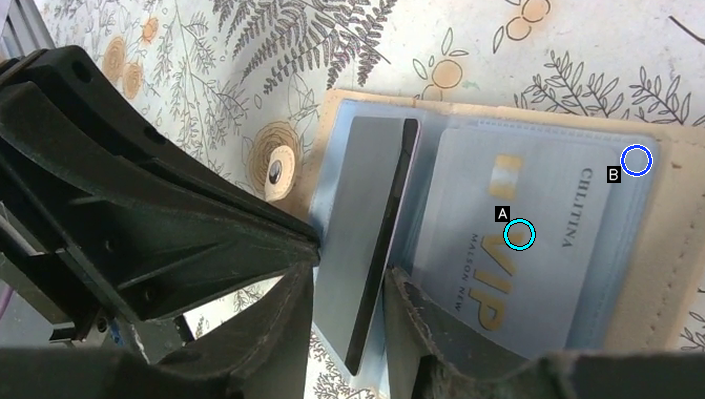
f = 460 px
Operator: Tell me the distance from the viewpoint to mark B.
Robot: 10.5 cm
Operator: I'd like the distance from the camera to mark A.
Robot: 11.8 cm
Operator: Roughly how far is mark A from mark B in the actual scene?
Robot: 3.2 cm
